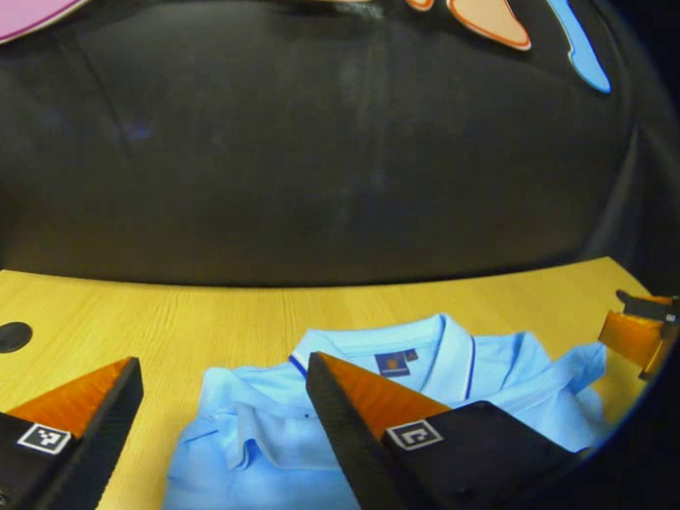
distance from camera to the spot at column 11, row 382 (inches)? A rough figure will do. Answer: 5 inches.
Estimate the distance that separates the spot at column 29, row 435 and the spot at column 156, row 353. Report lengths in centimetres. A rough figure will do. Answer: 19 centimetres.
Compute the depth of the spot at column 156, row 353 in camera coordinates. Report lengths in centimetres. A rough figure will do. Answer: 21 centimetres.
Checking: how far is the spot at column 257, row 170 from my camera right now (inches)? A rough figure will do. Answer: 10 inches.
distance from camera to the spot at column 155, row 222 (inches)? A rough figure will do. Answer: 10 inches.
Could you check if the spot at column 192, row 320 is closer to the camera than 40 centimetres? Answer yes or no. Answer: Yes.
